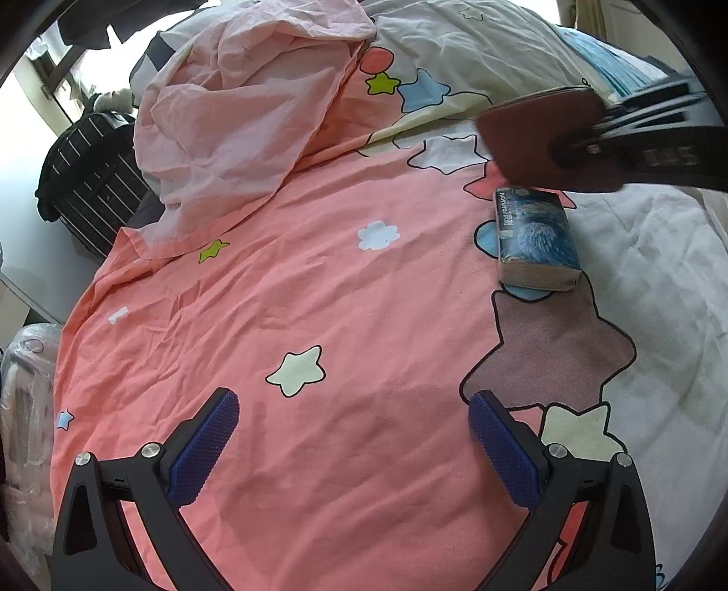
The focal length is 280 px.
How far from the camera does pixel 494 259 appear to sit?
141mm

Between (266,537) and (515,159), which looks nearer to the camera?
(266,537)

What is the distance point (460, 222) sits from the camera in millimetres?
161

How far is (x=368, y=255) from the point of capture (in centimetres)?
16.8

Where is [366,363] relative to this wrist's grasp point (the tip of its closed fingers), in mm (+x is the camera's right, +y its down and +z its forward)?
(7, -10, 3)

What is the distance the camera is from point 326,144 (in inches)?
9.93

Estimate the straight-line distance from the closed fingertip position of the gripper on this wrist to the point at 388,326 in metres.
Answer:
0.034

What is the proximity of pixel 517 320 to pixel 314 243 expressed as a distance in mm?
136

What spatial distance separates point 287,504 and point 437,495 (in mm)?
68

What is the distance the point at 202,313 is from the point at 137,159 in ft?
0.757

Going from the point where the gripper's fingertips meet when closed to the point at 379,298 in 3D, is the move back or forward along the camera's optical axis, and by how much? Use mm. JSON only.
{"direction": "forward", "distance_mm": 20}

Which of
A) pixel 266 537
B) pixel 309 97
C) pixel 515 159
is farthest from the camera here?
pixel 309 97

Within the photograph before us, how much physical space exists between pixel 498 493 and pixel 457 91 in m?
0.339

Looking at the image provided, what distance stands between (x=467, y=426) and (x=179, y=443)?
4.29 inches

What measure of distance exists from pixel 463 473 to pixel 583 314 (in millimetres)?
98

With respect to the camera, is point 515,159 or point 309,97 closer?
point 515,159

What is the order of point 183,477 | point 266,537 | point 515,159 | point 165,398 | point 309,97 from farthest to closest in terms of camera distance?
point 309,97 > point 165,398 > point 515,159 > point 266,537 > point 183,477

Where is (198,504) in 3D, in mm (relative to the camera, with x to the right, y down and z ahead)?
(-90, 112, 115)

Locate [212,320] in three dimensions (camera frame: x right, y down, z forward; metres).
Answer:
(-0.101, 0.006, 0.182)

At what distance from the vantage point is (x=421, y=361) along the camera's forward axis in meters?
0.126

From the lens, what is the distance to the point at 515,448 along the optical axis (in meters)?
0.069

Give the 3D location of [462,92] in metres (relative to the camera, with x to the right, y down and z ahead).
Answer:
(0.116, -0.235, 0.215)

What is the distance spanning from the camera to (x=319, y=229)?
0.193 m

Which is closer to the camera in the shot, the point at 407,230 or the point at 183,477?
the point at 183,477

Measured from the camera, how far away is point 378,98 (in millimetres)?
235

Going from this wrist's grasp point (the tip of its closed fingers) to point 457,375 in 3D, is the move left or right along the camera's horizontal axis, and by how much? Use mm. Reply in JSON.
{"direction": "right", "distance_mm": 46}

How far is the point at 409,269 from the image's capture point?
0.155m
